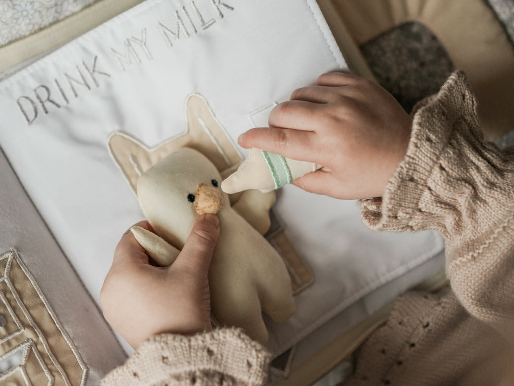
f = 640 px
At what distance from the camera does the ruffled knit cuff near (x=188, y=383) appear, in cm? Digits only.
32.4
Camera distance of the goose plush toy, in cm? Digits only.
36.3
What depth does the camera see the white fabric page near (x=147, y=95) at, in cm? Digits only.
40.0
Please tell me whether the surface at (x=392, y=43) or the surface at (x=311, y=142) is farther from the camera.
surface at (x=392, y=43)
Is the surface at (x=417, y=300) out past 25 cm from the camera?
yep
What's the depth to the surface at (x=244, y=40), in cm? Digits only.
39.1
